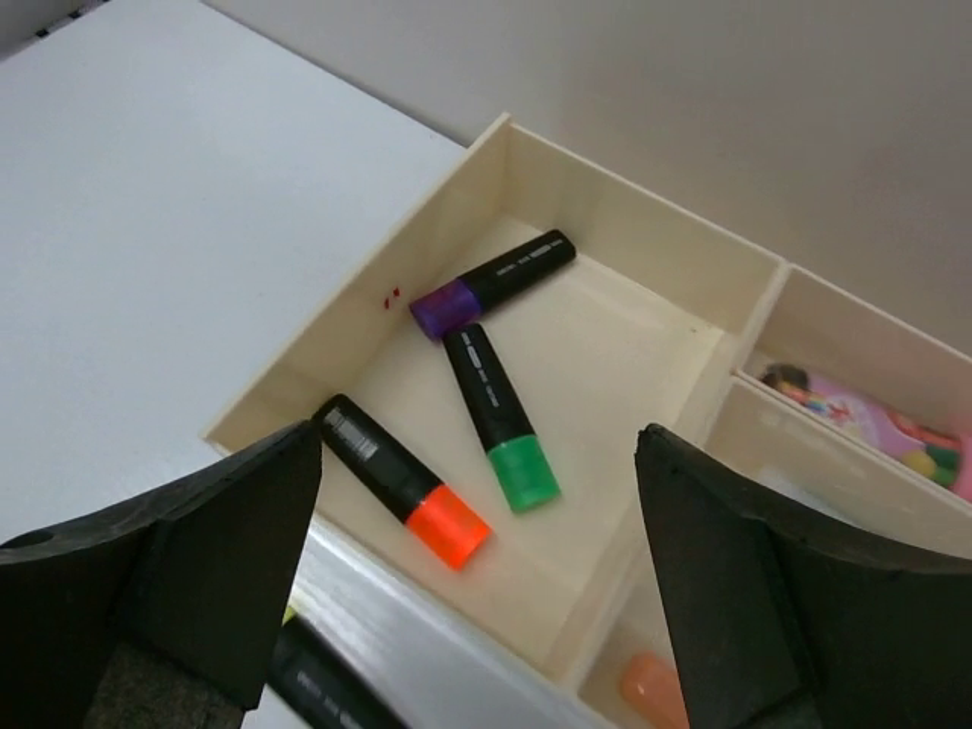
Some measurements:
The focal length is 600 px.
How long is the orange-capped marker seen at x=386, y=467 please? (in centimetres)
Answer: The overall length of the orange-capped marker seen at x=386, y=467 works out to 10.4cm.
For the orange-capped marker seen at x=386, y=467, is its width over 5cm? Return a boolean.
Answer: false
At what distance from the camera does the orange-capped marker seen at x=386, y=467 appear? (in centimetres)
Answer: The depth of the orange-capped marker seen at x=386, y=467 is 28.4cm.
